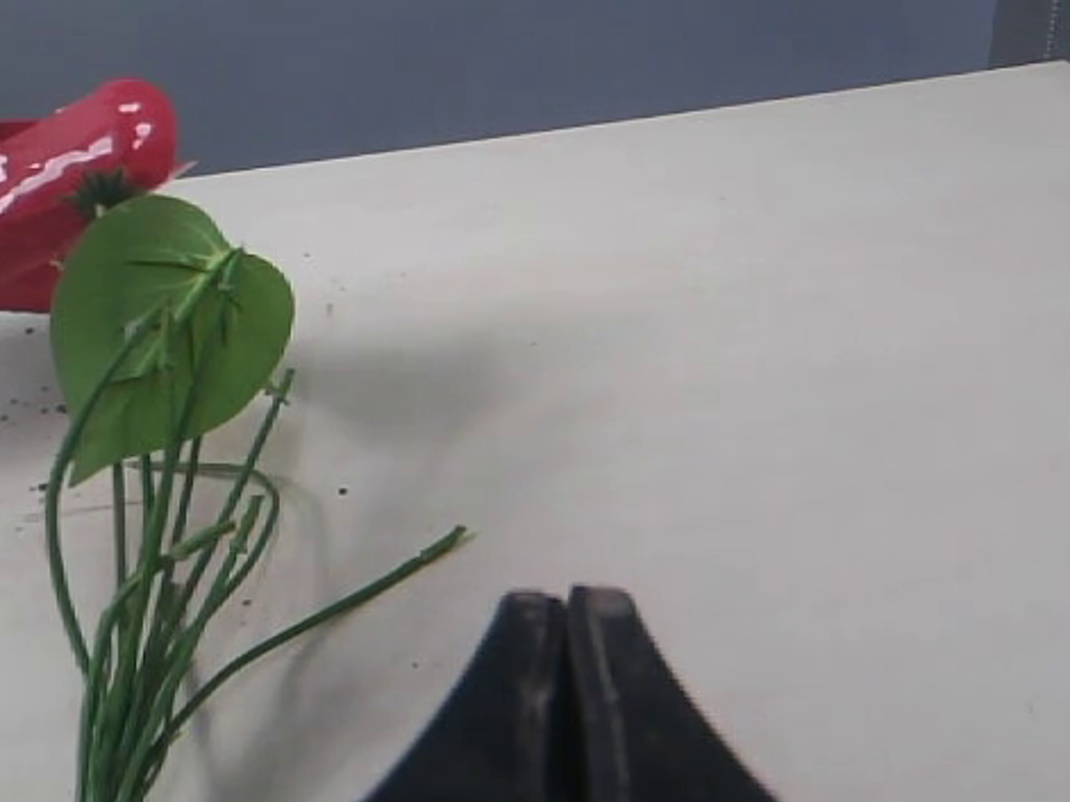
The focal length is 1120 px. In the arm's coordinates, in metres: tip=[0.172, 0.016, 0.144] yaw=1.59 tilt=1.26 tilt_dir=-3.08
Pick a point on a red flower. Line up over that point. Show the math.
Red flower: pixel (32, 180)
Going straight down, the gripper lands: below the picture
Offset right in the picture ≈ -0.209 m
Offset up in the picture ≈ 0.296 m
Picture right, in the arm's axes = (cos(yaw), sin(yaw)) = (cos(1.59), sin(1.59)) = (-0.019, 1.000)
Picture up, in the arm's axes = (-sin(yaw), cos(yaw)) = (-1.000, -0.019)
Move = offset right × picture right + offset up × picture up = -0.209 × (-0.019, 1.000) + 0.296 × (-1.000, -0.019) = (-0.292, -0.215) m
New position = tip + move = (0.172, 0.016) + (-0.292, -0.215) = (-0.120, -0.199) m
Length of the move = √((-0.292)² + (-0.215)²) = 0.363 m
Lined up before moving (within 0.02 m)? 0.363 ≥ 0.02, so no
